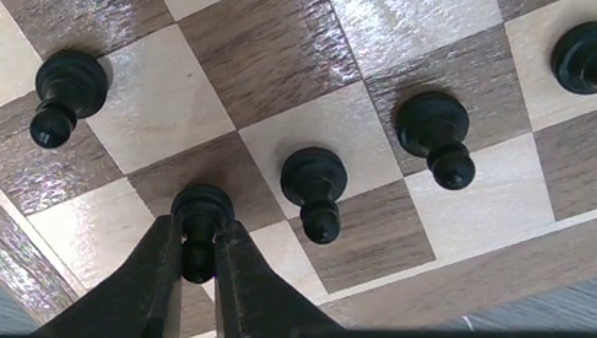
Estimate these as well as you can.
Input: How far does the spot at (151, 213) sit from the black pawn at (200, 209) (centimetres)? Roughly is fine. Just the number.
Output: 2
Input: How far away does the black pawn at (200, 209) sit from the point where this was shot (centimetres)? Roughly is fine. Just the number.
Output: 15
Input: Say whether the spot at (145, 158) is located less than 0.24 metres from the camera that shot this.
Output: yes
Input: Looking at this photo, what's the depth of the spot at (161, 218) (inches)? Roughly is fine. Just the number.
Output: 5
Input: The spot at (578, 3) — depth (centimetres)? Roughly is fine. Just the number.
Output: 14
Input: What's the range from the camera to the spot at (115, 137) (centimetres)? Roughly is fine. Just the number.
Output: 14
